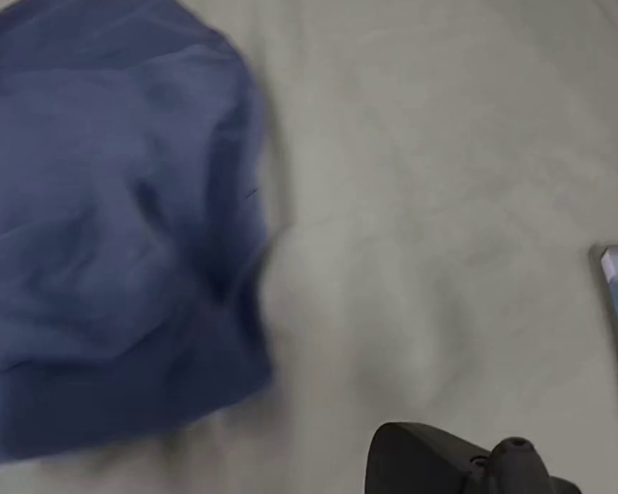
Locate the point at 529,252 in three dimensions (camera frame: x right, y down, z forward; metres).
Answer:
(0.120, 0.003, 0.205)

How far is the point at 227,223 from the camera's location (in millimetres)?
182

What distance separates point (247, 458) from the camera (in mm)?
133

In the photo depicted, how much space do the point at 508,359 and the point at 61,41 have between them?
35.5 centimetres

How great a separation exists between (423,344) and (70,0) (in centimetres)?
36.2

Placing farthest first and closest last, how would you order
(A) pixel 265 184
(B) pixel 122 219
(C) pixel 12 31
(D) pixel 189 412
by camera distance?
(C) pixel 12 31 → (A) pixel 265 184 → (B) pixel 122 219 → (D) pixel 189 412

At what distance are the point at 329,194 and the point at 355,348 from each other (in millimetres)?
78

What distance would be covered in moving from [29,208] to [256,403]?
0.155 m

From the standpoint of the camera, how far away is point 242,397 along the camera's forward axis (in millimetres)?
142

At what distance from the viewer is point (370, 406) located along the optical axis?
0.151 metres

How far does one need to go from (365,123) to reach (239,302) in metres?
0.137

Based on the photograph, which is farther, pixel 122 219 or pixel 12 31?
pixel 12 31

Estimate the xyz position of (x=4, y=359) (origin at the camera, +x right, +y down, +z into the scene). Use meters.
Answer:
(-0.119, 0.048, 0.127)

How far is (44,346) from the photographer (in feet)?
0.438

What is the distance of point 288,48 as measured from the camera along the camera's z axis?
279mm

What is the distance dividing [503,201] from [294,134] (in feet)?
0.407

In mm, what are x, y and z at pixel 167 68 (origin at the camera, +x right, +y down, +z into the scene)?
(-91, -125, 253)

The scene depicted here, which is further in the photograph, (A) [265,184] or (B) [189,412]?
(A) [265,184]

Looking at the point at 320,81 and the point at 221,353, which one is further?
the point at 320,81

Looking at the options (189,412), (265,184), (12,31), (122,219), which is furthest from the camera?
(12,31)

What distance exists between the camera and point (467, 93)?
0.887ft

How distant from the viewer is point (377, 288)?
18.0cm

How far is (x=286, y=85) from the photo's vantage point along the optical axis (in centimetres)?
25.3
